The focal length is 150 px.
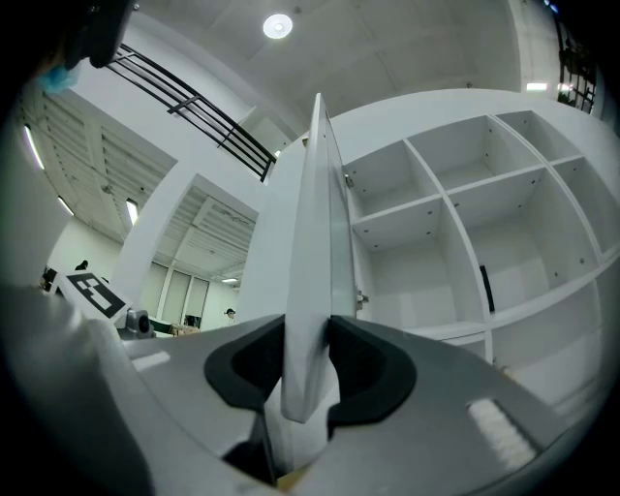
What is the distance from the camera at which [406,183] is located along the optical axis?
589 mm

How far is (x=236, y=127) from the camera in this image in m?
1.674

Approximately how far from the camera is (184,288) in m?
4.822

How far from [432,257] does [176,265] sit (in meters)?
6.783

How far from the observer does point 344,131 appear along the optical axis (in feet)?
3.871

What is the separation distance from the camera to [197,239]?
2555 mm

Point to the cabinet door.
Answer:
(317, 232)

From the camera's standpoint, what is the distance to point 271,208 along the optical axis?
1.410 metres

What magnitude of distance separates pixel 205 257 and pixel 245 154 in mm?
2946

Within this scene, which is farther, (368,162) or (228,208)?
(228,208)

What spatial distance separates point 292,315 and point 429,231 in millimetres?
531

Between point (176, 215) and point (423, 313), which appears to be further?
point (176, 215)

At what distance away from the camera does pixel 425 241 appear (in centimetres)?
45.9

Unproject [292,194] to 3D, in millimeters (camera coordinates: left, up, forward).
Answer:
(177, 455, 1254)

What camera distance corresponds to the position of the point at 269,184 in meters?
1.765

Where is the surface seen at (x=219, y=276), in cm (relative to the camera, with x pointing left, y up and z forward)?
(348.9, -117.9, 492.2)

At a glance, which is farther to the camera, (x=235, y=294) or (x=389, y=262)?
(x=235, y=294)

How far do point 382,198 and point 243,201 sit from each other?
1.317 m
